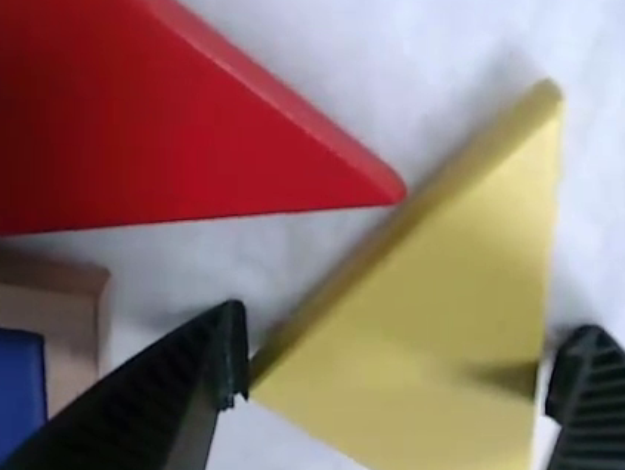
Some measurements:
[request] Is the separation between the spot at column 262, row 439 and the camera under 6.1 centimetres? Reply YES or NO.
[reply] NO
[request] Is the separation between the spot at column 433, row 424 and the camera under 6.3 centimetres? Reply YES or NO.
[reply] NO
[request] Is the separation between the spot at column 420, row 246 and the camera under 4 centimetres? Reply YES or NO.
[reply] NO
